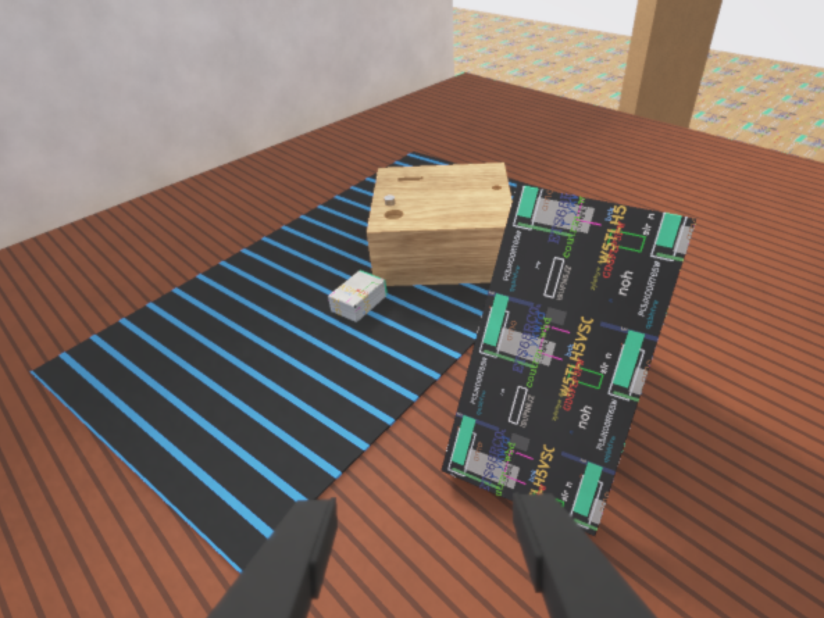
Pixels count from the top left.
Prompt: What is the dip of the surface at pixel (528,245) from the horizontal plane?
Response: 54 deg

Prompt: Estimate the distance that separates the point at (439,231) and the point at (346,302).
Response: 12 cm

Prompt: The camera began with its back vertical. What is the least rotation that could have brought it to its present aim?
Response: 39 deg

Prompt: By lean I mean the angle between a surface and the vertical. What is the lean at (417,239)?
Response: 0 deg

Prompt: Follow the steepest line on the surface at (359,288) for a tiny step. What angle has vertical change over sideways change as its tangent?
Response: 0 deg

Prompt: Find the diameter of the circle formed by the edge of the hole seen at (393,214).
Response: 2 cm

